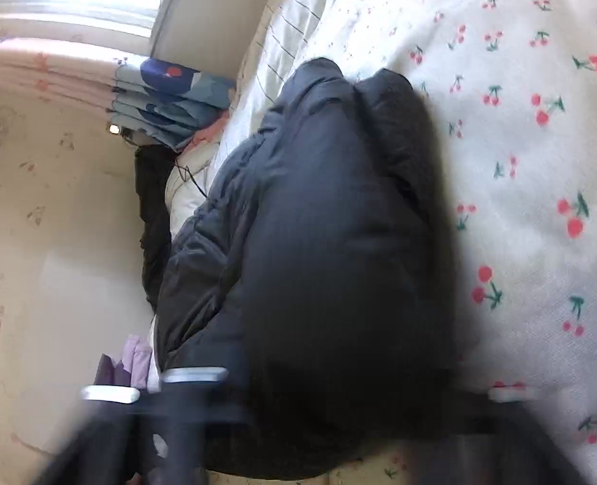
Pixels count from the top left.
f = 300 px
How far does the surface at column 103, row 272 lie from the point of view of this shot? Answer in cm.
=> That's 105.2 cm.
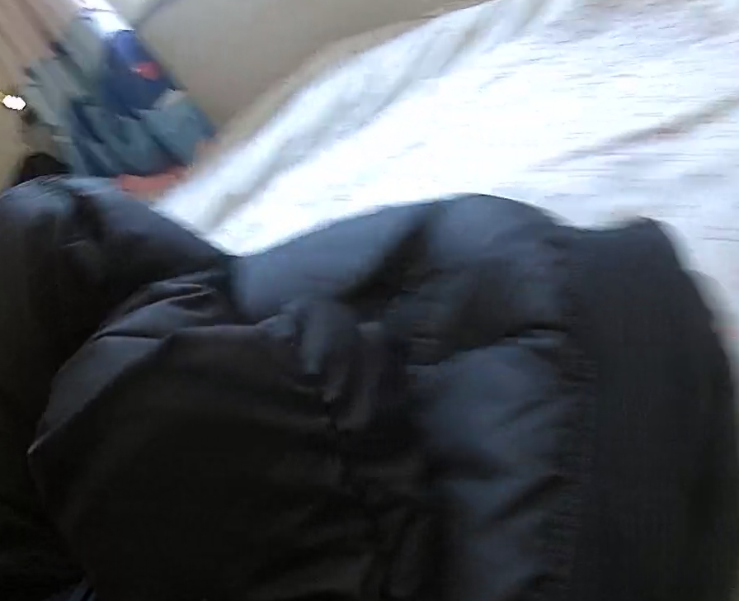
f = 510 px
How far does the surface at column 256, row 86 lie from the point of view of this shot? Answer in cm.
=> That's 118.1 cm.
